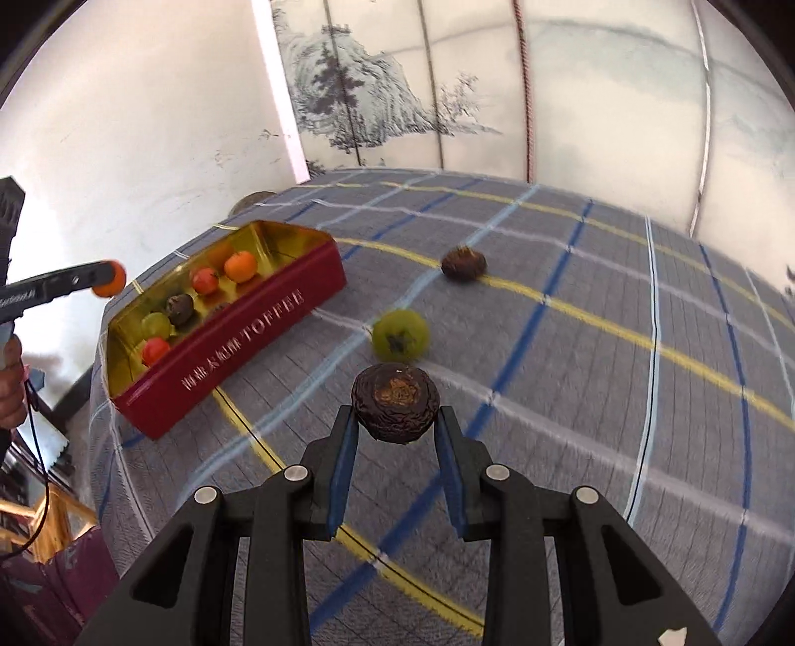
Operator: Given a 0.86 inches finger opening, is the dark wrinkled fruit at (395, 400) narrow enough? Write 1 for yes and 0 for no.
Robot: 0
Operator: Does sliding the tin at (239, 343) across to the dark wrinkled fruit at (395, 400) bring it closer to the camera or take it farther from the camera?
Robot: closer
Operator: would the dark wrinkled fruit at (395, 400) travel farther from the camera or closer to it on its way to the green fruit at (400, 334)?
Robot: farther
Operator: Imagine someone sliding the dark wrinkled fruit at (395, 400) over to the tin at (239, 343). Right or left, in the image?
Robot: left
